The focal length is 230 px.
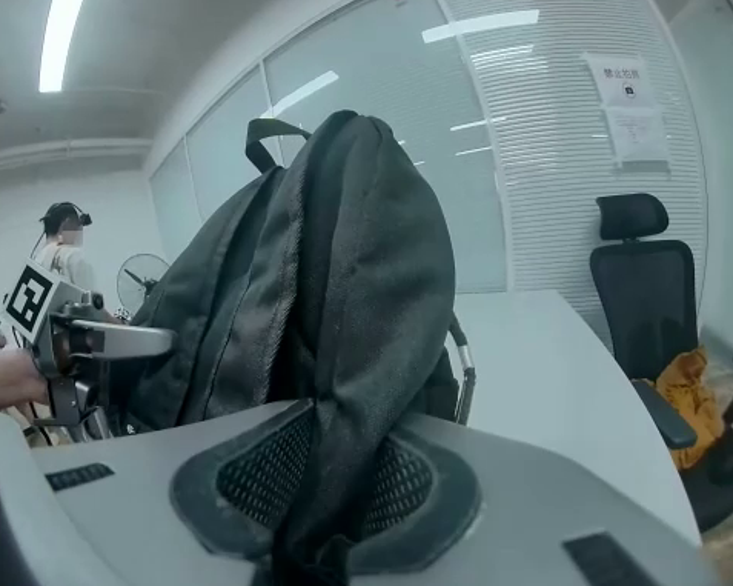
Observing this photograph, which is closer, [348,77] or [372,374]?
[372,374]

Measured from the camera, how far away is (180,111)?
1.350 metres

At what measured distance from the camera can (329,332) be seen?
9.8 centimetres

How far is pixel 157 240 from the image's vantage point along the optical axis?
2.021 metres

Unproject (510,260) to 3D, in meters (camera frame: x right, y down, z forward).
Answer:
(0.625, -0.133, 0.942)

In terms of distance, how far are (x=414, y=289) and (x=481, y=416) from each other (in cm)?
47.0

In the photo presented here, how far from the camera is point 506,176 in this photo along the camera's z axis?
844 mm

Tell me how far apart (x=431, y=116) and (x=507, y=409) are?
1.088 m

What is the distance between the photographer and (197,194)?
5.146 ft

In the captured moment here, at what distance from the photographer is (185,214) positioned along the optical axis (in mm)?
1713

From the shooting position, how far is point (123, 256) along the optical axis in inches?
68.08

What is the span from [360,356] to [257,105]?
1726 millimetres

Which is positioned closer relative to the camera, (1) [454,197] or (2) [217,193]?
(1) [454,197]

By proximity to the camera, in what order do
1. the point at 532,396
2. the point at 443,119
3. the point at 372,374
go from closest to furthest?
the point at 372,374, the point at 532,396, the point at 443,119

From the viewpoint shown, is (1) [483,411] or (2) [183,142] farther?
(2) [183,142]

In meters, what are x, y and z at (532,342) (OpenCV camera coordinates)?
(0.482, 0.141, 0.613)

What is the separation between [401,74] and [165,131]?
2361mm

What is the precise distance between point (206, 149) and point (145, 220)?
143.7cm

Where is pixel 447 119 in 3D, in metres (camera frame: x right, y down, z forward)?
(0.370, -0.730, 0.845)

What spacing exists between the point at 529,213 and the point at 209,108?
2.193 m

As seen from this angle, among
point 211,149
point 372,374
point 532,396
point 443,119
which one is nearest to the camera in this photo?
point 372,374

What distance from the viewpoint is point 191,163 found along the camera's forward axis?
149.6 centimetres

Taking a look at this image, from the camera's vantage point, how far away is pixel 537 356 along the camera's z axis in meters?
0.554
